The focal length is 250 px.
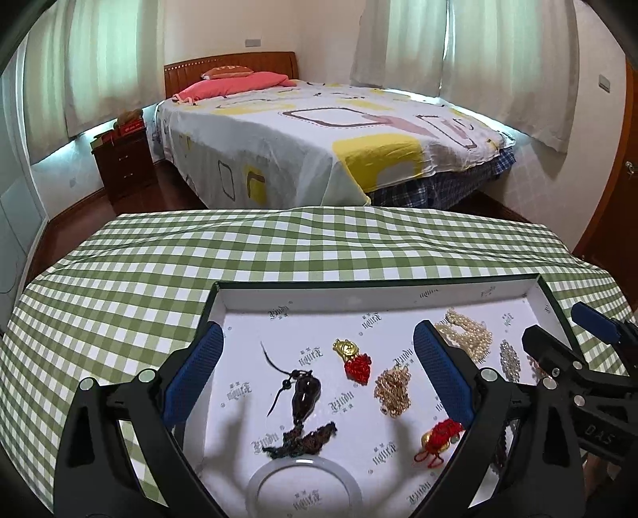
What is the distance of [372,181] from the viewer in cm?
38.3

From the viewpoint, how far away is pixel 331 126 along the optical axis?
431 millimetres

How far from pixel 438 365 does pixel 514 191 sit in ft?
5.590

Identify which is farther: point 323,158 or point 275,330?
point 323,158

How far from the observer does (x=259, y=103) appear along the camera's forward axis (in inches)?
28.18

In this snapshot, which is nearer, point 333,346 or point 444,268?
point 333,346

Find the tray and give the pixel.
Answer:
[239,297]

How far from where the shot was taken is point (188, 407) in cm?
7.0

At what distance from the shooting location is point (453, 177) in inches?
24.35

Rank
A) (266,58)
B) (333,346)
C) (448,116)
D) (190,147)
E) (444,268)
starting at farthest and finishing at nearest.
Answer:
(266,58), (448,116), (190,147), (444,268), (333,346)

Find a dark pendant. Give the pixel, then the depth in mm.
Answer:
[299,393], 143 mm

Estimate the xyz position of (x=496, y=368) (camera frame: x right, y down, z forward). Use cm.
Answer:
(15.4, 9.7, 15.7)

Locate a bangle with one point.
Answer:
(303, 484)

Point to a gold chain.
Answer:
[393,393]

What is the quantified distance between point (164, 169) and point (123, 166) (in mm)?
480

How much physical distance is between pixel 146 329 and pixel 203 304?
64 millimetres

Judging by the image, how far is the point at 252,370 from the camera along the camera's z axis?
0.165m

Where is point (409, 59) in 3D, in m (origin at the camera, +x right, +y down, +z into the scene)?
(0.610, -1.348, 1.178)

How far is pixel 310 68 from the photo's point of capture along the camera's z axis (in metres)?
1.973

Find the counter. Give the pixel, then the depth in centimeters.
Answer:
(119, 287), 21.3 centimeters

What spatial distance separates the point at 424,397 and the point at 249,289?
6.22 inches

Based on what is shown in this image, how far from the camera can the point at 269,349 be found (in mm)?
178
